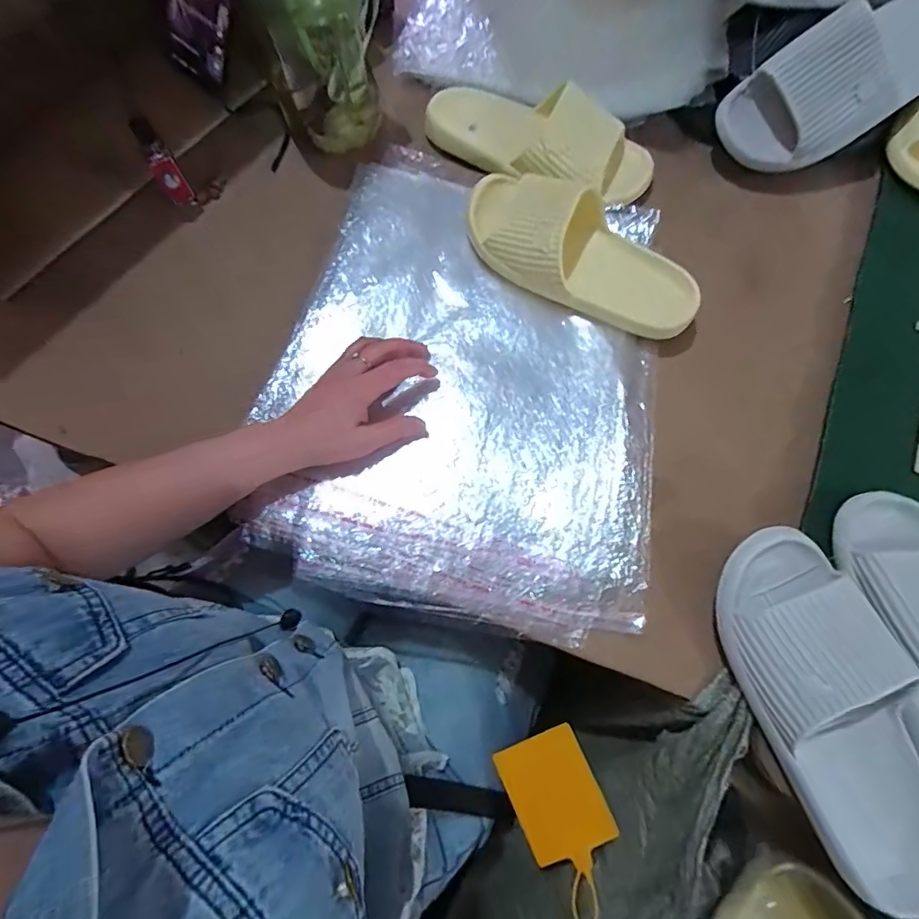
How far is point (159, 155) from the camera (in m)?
0.494
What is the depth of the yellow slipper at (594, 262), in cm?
49.5
